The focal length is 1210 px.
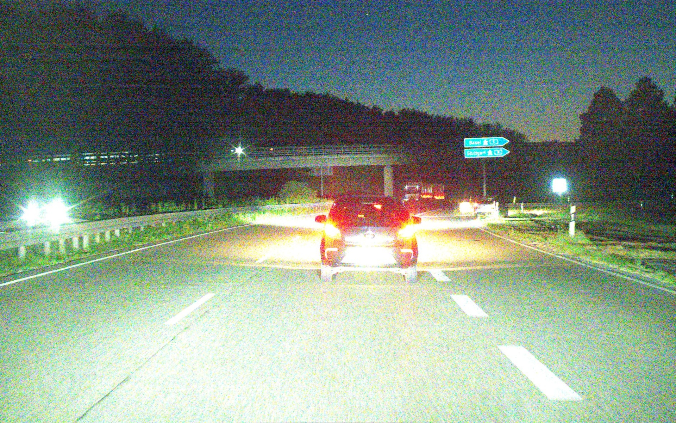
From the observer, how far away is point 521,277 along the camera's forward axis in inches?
865

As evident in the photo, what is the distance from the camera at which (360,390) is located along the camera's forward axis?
938 centimetres

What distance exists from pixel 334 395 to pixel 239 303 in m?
7.50

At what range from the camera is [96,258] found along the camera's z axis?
87.5 feet

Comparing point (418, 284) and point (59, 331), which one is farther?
point (418, 284)

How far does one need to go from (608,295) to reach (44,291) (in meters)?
8.53

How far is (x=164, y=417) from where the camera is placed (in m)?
8.23

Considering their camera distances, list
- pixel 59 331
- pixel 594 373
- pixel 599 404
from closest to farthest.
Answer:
pixel 599 404 → pixel 594 373 → pixel 59 331

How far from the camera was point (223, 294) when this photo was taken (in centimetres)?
1781

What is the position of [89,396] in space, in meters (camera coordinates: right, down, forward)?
(-1.85, 1.41, 9.06)

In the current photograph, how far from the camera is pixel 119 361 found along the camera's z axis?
10.7 m

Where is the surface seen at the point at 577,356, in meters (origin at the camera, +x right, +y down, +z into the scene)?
(2.31, 1.41, 11.54)

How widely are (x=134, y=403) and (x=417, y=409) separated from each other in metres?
2.03

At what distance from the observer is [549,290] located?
63.2 feet

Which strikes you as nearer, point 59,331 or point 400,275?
point 59,331

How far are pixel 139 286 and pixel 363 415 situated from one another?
11110 mm

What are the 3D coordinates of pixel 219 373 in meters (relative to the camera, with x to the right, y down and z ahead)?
(-0.99, 1.40, 10.27)

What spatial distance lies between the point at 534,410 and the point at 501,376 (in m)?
1.62

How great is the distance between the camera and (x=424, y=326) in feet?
46.1

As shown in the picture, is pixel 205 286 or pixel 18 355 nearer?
pixel 18 355

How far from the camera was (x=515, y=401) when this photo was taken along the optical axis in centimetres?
899

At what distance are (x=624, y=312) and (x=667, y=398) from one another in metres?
6.66

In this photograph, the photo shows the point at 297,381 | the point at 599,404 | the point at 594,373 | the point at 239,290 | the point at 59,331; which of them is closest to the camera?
the point at 599,404
